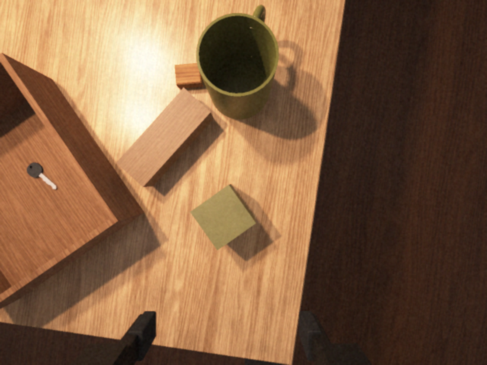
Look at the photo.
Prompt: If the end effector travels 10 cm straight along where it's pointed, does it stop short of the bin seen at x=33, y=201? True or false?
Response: true

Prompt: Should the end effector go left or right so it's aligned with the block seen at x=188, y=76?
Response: Going by the photo, left.

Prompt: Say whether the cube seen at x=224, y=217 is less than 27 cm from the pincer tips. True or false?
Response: true

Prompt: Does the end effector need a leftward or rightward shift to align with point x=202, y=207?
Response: It's left for point x=202, y=207.

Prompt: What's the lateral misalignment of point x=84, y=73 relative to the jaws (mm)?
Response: For point x=84, y=73: 225 mm to the left.

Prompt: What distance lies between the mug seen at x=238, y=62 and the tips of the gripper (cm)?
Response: I'd put it at 34.4 cm.

